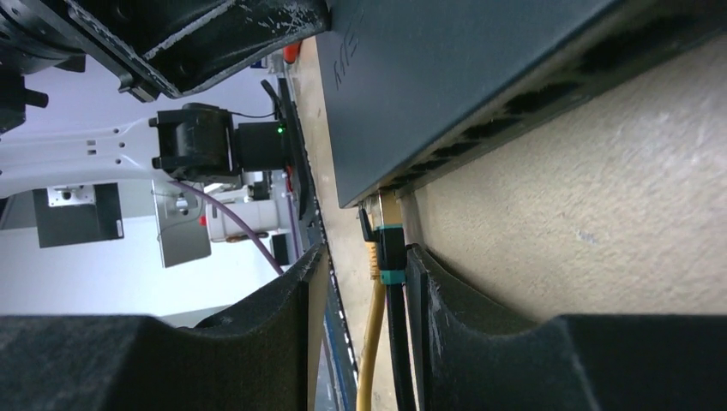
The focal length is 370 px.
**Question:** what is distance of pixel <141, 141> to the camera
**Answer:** approx. 40.0 centimetres

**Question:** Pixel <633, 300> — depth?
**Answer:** approx. 6.5 centimetres

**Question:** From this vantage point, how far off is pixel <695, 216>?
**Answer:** approx. 5.4 centimetres

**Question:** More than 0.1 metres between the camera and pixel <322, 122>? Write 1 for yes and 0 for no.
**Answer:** 1

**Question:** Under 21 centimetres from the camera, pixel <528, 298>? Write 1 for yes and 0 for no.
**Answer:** 1

